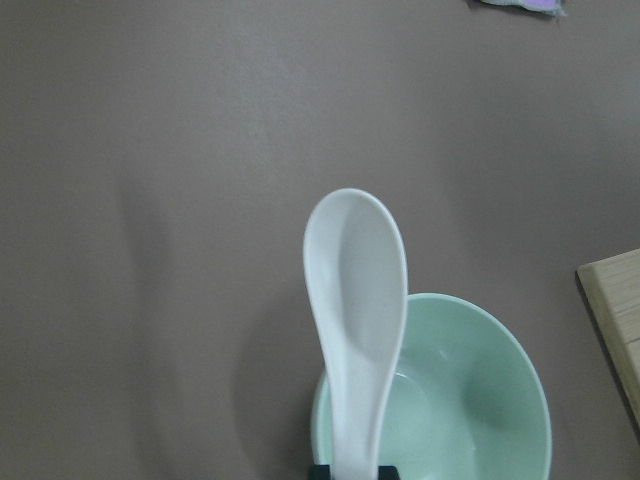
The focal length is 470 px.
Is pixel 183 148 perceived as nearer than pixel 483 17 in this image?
Yes

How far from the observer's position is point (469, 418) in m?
0.279

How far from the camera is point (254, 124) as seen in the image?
0.310m

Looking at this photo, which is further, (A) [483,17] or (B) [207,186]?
(A) [483,17]

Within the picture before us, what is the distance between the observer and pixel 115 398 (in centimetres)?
23.5

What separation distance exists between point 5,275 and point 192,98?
149mm

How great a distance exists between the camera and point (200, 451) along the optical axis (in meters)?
0.240

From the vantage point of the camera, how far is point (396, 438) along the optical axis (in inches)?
10.70

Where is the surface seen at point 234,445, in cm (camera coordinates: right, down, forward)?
(-4.6, 10.8, 24.7)

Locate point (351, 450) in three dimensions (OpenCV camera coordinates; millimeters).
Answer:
(10, 65, 147)

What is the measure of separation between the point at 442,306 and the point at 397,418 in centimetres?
7.6

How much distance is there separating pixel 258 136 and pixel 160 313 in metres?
0.130

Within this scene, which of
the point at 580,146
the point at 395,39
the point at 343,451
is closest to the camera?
the point at 343,451

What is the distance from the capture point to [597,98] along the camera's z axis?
0.443m

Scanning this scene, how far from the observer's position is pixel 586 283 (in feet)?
1.181

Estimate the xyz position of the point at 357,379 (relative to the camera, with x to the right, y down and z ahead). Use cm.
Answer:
(1.2, 4.5, 15.5)

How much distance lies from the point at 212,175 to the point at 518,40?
322mm

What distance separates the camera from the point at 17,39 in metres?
0.275

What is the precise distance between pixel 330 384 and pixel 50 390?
0.155 metres

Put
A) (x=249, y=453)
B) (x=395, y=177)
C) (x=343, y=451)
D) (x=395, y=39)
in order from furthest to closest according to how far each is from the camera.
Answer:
1. (x=395, y=39)
2. (x=395, y=177)
3. (x=249, y=453)
4. (x=343, y=451)

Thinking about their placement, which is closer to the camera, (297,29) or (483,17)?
(297,29)

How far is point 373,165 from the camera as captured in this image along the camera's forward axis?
332 mm

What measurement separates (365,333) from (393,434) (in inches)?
5.54
